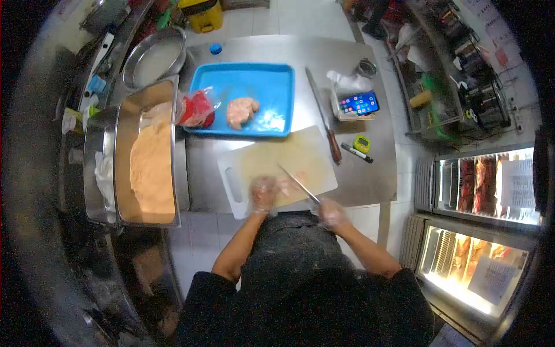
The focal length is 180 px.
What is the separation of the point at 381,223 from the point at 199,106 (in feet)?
5.246

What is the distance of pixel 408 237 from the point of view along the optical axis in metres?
1.221

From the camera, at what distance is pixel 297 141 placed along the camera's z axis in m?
0.606

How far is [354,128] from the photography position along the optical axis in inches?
25.94

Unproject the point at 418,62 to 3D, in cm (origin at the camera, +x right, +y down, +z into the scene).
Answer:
(149.4, -114.0, 112.4)

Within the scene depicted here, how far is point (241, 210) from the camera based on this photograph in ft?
2.016

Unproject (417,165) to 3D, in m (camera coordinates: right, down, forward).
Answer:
(1.362, -0.059, 1.303)

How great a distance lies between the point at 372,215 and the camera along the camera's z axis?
1.328 metres

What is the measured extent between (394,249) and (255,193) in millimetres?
1634

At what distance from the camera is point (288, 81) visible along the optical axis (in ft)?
1.998

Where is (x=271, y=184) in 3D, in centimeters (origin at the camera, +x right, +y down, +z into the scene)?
(-1.2, 4.3, 59.3)

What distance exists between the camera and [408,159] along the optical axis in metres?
1.397

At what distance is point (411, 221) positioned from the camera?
1.238 meters

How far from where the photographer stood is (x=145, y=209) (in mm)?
573

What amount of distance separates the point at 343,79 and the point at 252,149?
16.38 inches

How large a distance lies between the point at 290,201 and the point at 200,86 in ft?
1.804
